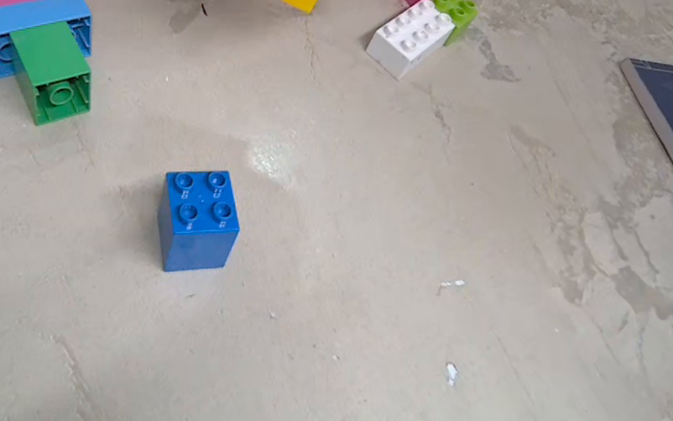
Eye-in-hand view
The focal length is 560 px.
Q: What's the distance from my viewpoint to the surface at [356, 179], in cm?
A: Roughly 34.6 cm from the viewpoint.
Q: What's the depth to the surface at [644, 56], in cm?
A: Its depth is about 53.3 cm.
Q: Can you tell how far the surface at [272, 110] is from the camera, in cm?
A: I'd estimate 34.9 cm.
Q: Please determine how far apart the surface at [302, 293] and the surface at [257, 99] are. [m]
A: ~0.123 m
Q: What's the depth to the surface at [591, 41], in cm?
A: 51.7 cm or so.
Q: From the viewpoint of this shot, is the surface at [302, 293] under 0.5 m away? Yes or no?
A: yes
